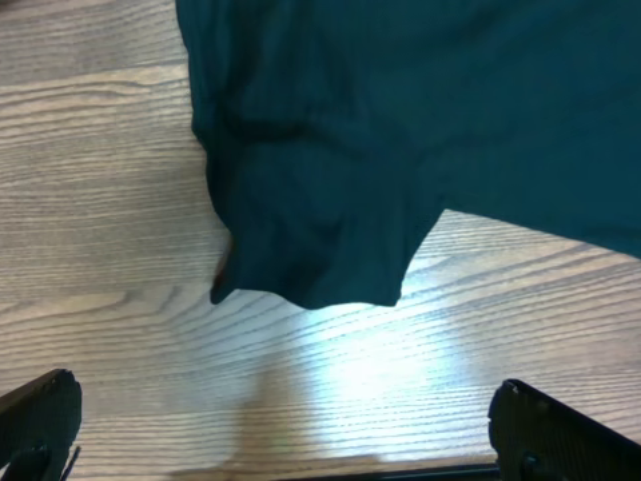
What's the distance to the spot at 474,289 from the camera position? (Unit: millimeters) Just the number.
347
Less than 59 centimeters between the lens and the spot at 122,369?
yep
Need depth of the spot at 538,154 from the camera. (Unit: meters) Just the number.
0.316
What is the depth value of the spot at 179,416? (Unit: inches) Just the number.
14.7
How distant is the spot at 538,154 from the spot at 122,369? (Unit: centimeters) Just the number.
36.6
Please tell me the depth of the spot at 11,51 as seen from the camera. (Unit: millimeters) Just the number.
277
